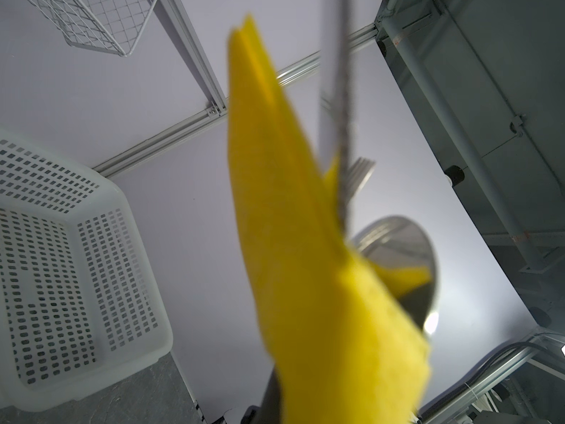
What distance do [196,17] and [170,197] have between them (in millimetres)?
443

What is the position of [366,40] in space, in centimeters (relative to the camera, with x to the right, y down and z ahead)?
(28.0, -53.1, 77.0)

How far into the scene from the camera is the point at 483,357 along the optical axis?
2.218 ft

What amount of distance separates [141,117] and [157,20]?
25.6 centimetres

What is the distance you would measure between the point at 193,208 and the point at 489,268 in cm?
91.8

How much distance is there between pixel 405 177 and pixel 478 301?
1.348ft

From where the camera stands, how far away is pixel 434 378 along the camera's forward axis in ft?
2.216

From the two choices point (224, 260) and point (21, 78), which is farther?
point (224, 260)

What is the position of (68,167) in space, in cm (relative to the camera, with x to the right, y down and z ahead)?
(-37.3, -7.3, 45.3)

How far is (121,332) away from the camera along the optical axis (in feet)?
1.509

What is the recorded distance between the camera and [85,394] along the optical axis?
0.285 metres

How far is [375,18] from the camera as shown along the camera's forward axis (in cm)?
73.5

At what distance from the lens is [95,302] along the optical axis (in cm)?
47.6

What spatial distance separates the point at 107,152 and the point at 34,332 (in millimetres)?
465

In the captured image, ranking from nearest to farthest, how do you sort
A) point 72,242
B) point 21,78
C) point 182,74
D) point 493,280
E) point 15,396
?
point 15,396
point 21,78
point 72,242
point 182,74
point 493,280

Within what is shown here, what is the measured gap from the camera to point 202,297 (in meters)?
0.714

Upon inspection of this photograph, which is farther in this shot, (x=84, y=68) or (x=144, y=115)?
(x=144, y=115)

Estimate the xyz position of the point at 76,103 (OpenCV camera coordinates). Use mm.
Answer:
(-414, -206, 519)

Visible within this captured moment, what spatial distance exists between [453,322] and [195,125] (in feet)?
3.085

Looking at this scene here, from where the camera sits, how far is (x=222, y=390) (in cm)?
68.5

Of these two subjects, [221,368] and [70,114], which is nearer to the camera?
[70,114]

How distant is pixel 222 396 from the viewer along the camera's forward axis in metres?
0.683

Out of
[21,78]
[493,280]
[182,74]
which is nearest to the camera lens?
[21,78]
